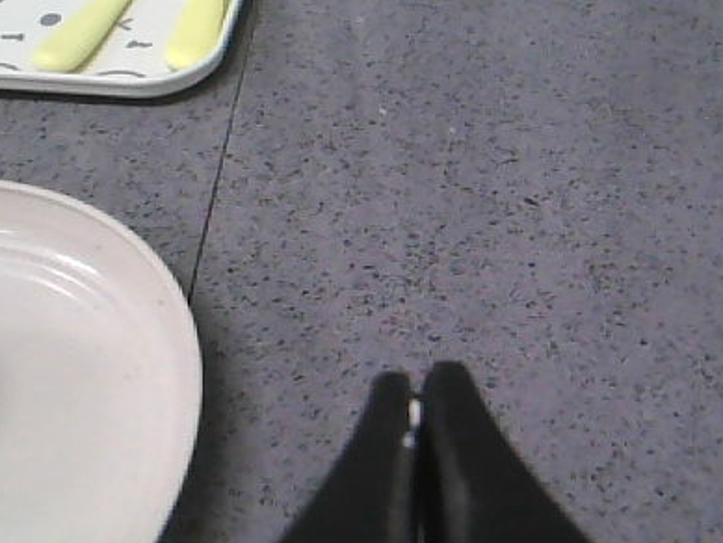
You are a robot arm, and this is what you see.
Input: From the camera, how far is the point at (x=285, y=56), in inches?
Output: roughly 16.5 inches
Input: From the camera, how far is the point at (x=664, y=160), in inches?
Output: roughly 14.6 inches
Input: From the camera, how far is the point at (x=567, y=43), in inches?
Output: roughly 16.8 inches
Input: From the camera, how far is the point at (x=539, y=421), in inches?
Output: roughly 11.4 inches
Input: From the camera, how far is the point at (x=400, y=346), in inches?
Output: roughly 12.2 inches
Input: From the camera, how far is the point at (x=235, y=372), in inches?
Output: roughly 12.0 inches
